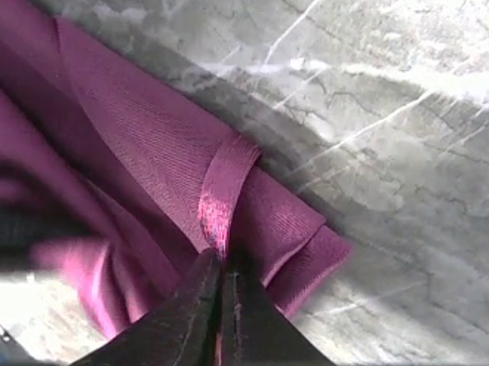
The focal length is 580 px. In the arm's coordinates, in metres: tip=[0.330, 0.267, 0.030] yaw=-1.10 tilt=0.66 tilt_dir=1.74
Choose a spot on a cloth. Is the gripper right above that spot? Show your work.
Cloth: at (54, 125)
Where the gripper would land: (257, 232)
Error right in the image ≈ -0.067 m
Error up in the image ≈ 0.015 m
Image right, in the arm's axes = (cos(yaw), sin(yaw)) = (cos(-1.10), sin(-1.10)) = (0.454, -0.891)
Image up, in the arm's axes = (-sin(yaw), cos(yaw)) = (0.891, 0.454)
Move = error right * image right + error up * image up = -0.067 * (0.454, -0.891) + 0.015 * (0.891, 0.454) = (-0.017, 0.067) m
New position = tip + move = (0.330, 0.267) + (-0.017, 0.067) = (0.313, 0.334) m
Length of the move = sqrt((-0.017)^2 + 0.067^2) = 0.069 m
Lined up (within 0.02 m)? 0.069 >= 0.02, so no
